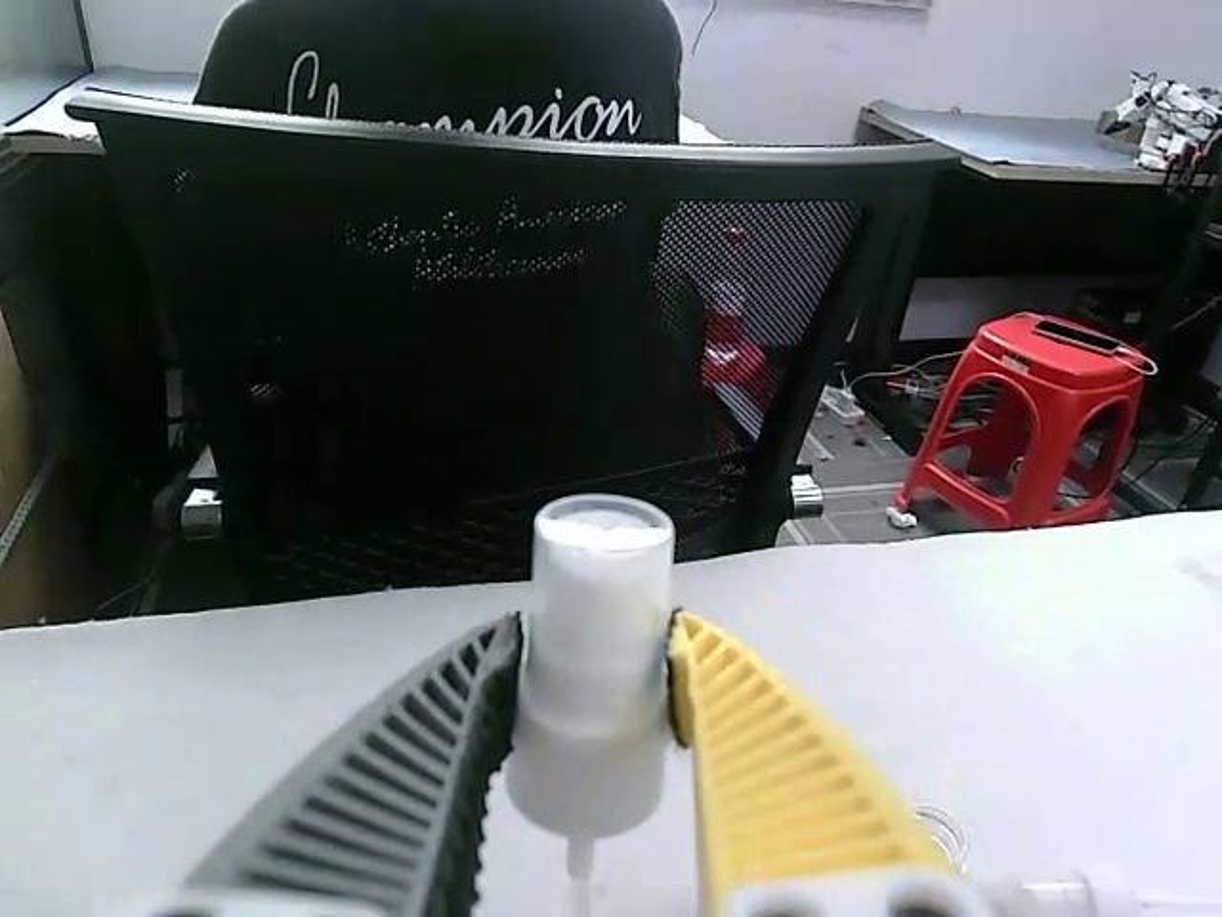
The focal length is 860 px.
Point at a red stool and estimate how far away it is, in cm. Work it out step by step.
Location: (1041, 413)
Opposite edges: (935, 403), (1123, 463)
Apparent span = √((1123 − 935)² + (463 − 403)²) = 197 px
Actual span ≈ 39.9 cm
Distance = focal length × actual span / apparent span = 860 × 39.9 / 197 = 174.2 cm
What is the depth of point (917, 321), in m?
2.324
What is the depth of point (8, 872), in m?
0.302
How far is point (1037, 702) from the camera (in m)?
0.409
